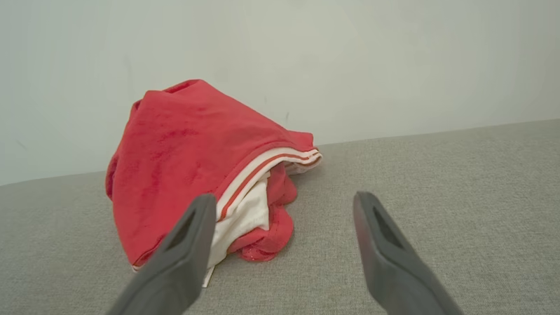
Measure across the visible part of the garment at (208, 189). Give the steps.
Physical size ≈ 14.6 cm
Edge pixels: (116, 152), (292, 224)
Apparent size = √((292 - 116)² + (224 - 152)²) = 190 px
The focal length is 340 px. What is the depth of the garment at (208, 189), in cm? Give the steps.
Distance from the camera = focal length × physical size / apparent size = 340 × 14.6 / 190 = 26.1 cm
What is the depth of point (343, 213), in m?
0.30
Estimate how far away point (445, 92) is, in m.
0.57
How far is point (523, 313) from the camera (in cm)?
19.7
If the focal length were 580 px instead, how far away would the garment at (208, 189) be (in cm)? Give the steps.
Distance from the camera = focal length × physical size / apparent size = 580 × 14.6 / 190 = 44.6 cm
